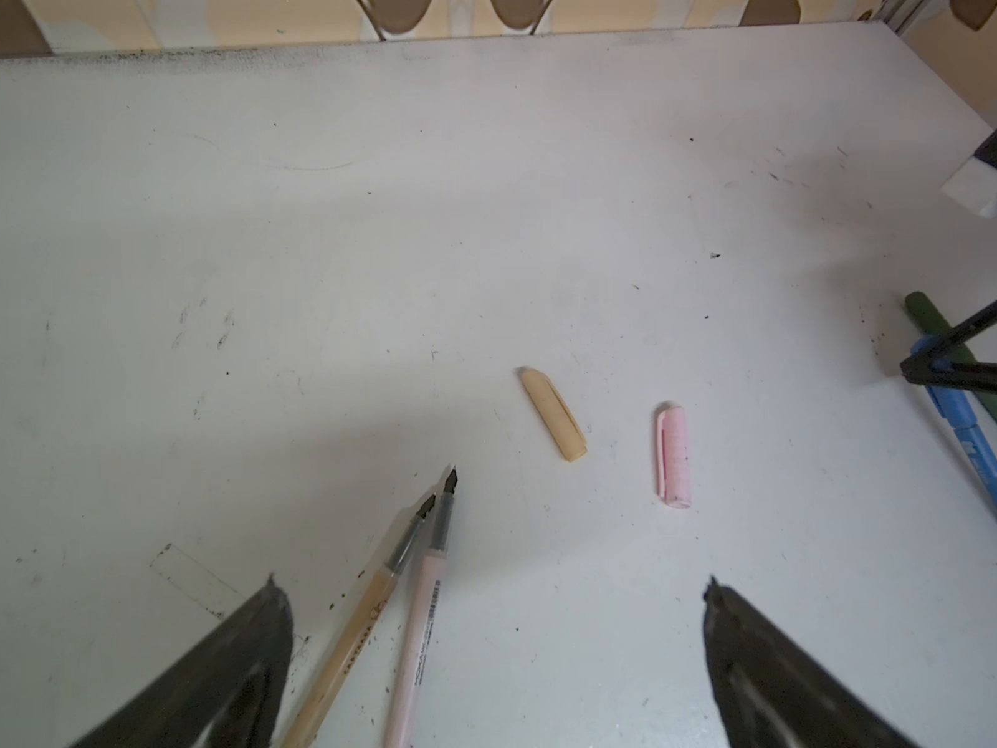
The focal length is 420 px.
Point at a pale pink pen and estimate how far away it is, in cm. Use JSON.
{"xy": [402, 718], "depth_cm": 19.1}
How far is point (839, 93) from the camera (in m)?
0.455
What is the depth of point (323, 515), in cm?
22.2
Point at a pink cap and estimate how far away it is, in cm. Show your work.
Position in the image: (672, 419)
Opposite edges: (672, 407), (675, 507)
Size in pixels = sqrt((675 - 672)^2 + (507 - 407)^2) = 100 px
Actual size: about 5.7 cm
Distance from the camera = focal length * actual size / size in pixels = 420 * 5.7 / 100 = 23.9 cm
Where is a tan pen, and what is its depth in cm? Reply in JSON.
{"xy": [356, 632], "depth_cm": 19.6}
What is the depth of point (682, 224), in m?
0.343
